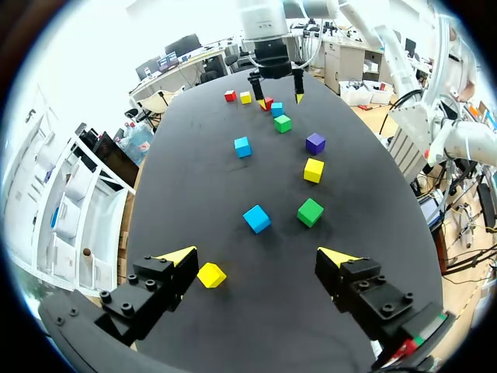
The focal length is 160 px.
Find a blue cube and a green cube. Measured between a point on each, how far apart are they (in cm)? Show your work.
Blue cube: pixel (258, 219), depth ≈ 25.4 cm
Green cube: pixel (309, 211), depth ≈ 24.3 cm
Offset in the image plane ≈ 8.0 cm
Depth offset = 25.4 - 24.3 = 1.1 cm
Total distance = √(offset in the image plane² + depth offset²) = √(8.0² + 1.1²) = 8.1 cm
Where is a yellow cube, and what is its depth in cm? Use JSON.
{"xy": [313, 171], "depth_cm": 27.7}
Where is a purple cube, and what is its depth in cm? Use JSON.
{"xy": [314, 143], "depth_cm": 30.8}
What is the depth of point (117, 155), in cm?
133.2
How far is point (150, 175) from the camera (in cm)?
41.5
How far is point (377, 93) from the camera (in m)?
1.382
